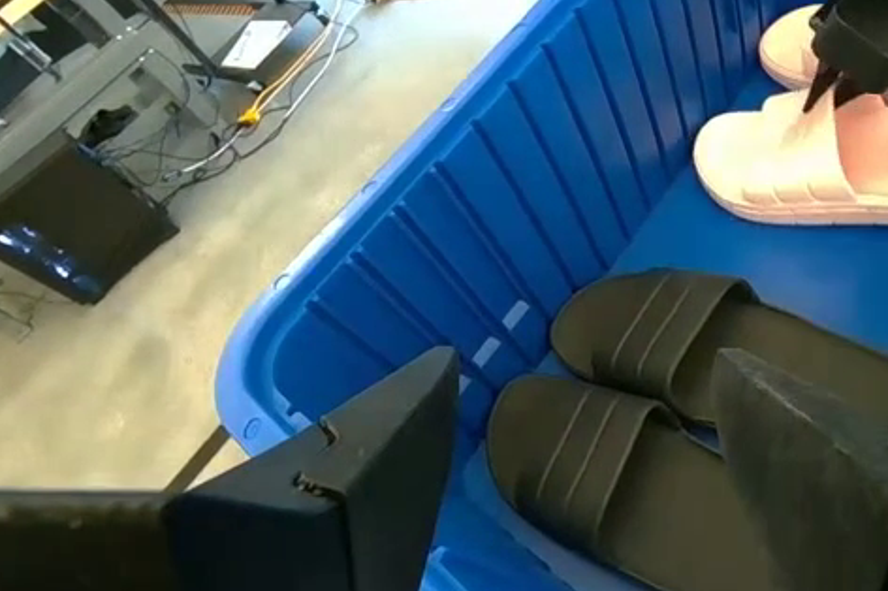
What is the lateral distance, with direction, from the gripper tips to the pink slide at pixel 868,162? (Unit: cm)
21.4 centimeters right.
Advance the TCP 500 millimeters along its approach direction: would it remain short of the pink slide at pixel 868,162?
No.
